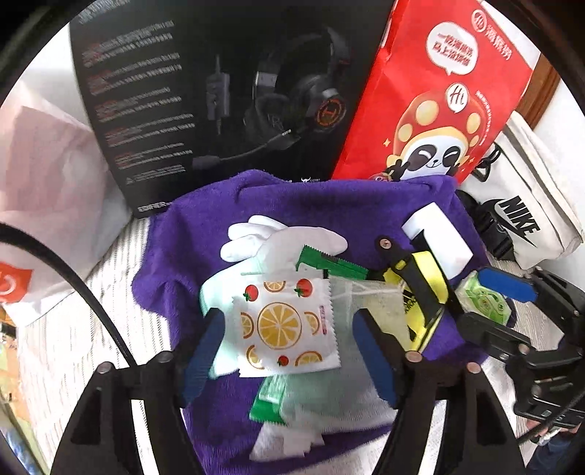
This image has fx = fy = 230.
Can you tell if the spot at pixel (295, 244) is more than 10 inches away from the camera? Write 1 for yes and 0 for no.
0
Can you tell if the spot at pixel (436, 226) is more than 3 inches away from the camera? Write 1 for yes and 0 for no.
1
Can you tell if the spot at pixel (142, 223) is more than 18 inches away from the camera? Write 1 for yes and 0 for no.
0
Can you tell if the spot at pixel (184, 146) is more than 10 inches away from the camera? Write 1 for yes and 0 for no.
0
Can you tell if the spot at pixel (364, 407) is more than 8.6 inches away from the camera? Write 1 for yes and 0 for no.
0
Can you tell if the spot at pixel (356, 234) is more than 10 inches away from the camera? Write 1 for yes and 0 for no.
0
